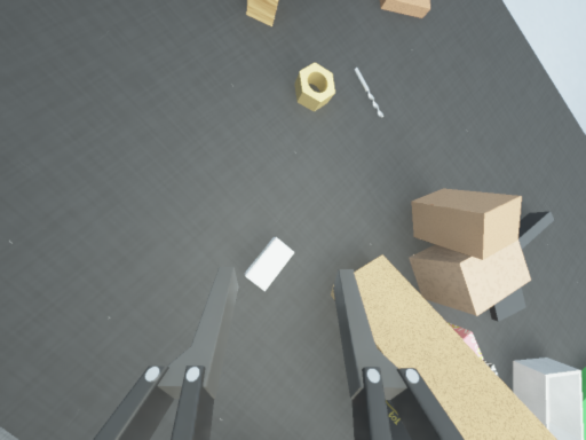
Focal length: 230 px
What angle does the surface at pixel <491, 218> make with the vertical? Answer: 74°
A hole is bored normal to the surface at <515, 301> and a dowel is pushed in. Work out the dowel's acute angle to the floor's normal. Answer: 0°
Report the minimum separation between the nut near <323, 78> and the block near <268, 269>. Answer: 15 cm
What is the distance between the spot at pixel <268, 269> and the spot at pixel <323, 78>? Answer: 22 cm
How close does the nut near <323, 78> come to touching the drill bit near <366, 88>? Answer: 5 cm
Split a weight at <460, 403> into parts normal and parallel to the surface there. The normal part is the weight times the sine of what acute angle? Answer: 53°
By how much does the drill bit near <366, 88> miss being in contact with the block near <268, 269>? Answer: 21 cm
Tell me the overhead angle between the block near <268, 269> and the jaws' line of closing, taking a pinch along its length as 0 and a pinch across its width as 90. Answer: 52°
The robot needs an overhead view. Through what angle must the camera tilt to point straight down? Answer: 17°
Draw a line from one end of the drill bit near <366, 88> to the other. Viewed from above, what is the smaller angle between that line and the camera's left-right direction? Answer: 57°
